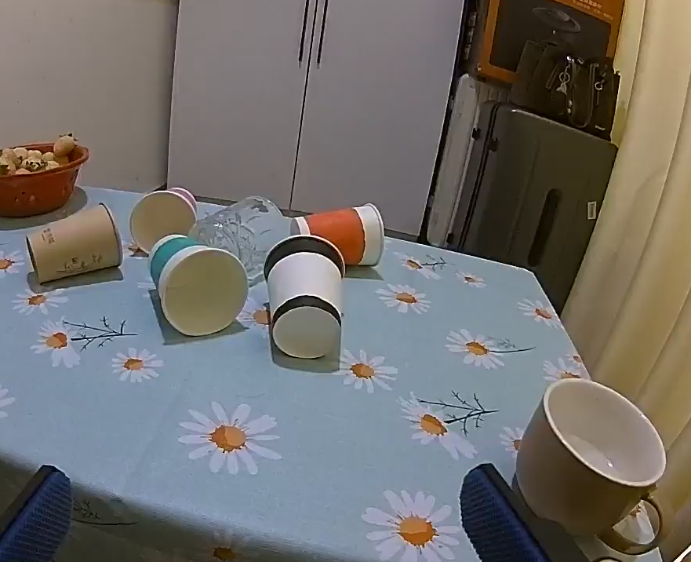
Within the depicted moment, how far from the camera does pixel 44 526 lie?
0.244 feet

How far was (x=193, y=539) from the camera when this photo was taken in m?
0.229

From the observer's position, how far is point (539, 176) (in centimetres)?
118.4

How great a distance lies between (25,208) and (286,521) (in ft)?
1.767

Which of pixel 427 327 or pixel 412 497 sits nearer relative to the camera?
pixel 412 497

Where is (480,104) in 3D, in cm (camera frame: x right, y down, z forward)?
(42.8, -54.3, 138.1)

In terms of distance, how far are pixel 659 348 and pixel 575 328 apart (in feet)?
1.136

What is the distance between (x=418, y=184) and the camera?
173.5cm

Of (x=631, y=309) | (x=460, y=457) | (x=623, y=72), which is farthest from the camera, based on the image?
(x=623, y=72)

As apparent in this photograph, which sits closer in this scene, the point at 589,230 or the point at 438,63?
the point at 589,230

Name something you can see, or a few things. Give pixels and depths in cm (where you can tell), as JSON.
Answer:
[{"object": "brown paper cup", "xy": [73, 245], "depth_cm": 40.4}, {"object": "cabinet", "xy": [309, 13], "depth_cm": 149.8}, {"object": "beige mug", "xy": [587, 457]}, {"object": "clear glass", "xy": [234, 232]}, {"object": "table", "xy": [129, 445], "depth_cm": 26.5}]

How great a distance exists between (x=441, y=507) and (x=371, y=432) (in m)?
0.075

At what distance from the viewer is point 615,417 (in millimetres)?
300

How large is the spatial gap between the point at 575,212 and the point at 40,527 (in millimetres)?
1355

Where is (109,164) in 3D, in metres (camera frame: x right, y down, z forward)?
(-0.734, -0.393, 1.378)

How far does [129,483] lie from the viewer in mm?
239

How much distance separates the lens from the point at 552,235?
1.242 m

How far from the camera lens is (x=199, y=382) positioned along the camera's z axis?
1.091 ft
